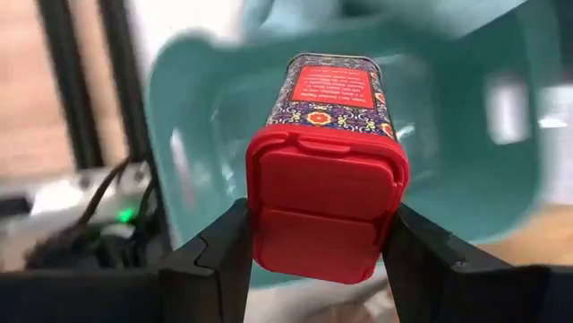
Question: length the red boxy spice at x=324, y=153 please
Reply in plain English.
Answer: The longest measurement of the red boxy spice at x=324, y=153 is around 9.1 cm.

Question: need width of the red boxy spice at x=324, y=153
Reply in plain English.
Answer: The width of the red boxy spice at x=324, y=153 is 4.6 cm.

